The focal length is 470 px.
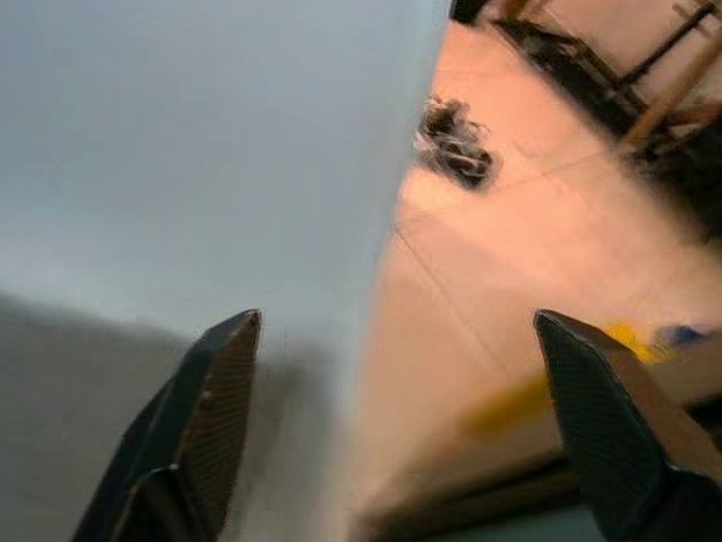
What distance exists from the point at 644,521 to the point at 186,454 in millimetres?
71

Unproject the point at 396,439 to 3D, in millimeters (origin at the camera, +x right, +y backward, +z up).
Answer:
(61, -805, -289)

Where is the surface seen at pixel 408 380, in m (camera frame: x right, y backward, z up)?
(0.085, -0.846, -0.197)

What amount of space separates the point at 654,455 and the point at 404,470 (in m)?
0.790

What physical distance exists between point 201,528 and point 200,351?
2.8cm

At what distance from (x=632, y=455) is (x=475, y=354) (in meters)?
0.890

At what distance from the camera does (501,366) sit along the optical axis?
941 mm

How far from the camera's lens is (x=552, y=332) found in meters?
0.108

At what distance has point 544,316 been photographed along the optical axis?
114 mm

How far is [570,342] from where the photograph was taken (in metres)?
0.098

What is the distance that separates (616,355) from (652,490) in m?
0.024

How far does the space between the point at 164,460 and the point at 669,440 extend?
7.4 cm

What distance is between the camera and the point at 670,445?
69mm

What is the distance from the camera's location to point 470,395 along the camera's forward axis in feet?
2.862

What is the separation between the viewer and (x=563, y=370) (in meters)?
0.101

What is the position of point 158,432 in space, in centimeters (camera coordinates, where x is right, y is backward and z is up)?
(-3.1, -7.1, -2.4)

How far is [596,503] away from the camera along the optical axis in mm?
85

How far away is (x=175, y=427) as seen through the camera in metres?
0.071
